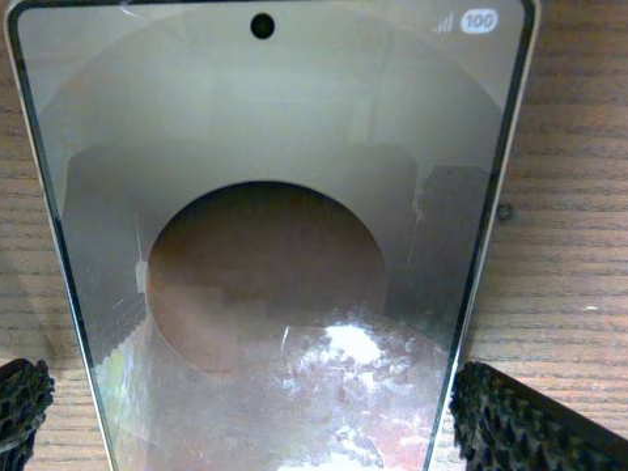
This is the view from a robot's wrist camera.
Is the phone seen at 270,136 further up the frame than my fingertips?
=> yes
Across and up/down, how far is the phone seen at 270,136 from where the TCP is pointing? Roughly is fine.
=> 0 cm to the right, then 6 cm up
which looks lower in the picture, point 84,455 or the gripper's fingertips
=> point 84,455
